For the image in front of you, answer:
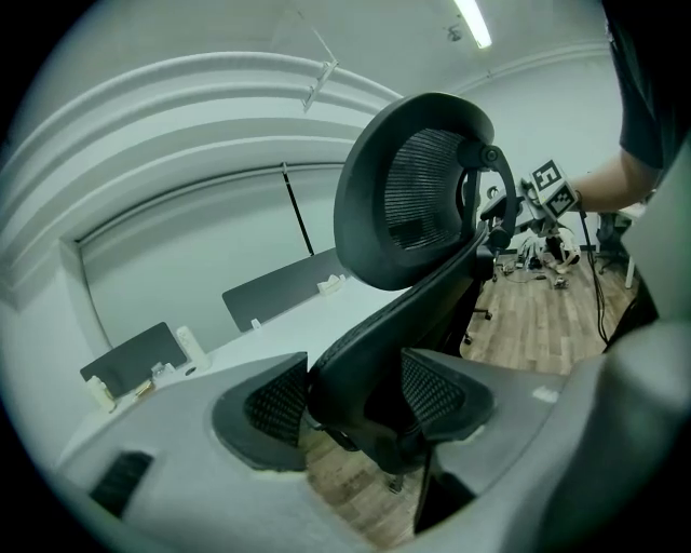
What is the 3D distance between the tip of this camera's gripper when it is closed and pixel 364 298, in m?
0.684

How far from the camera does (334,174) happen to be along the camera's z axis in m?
1.386

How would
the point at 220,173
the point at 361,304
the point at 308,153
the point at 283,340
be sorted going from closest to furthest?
the point at 283,340
the point at 361,304
the point at 220,173
the point at 308,153

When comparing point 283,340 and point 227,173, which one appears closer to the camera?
point 283,340

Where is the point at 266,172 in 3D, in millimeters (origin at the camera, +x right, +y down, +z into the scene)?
(-623, -767, 1041)

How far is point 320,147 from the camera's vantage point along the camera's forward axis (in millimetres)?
1114

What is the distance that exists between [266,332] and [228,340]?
0.524 meters

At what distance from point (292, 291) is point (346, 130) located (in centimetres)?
139.0

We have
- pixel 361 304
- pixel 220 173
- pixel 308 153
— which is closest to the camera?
pixel 361 304

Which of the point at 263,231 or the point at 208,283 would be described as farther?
the point at 263,231

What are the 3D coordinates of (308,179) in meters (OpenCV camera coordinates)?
(-0.343, -0.798, 1.253)

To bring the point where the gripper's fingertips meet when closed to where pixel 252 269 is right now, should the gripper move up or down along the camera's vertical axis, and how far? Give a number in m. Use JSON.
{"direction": "up", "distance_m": 0.083}

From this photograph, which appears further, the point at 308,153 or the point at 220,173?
the point at 308,153

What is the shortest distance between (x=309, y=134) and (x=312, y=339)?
143.3 centimetres

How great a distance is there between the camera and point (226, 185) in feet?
2.968

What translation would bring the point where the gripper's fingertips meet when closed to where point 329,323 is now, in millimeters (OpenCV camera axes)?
(-86, 152, 542)

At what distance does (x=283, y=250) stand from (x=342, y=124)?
1143mm

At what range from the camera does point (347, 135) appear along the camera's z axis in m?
1.204

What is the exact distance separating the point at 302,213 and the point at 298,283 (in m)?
0.637

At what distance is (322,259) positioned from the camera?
1.024 metres

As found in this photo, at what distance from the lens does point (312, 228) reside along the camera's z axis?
1304 millimetres

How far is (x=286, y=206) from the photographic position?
117.4cm

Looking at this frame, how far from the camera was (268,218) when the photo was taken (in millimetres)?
1100

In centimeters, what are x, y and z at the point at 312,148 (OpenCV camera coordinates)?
(-28.4, -98.4, 108.2)

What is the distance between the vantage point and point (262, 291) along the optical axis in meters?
0.813

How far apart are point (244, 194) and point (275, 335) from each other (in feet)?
3.254

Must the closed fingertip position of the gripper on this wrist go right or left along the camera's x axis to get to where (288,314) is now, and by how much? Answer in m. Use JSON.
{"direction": "left", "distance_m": 0.335}
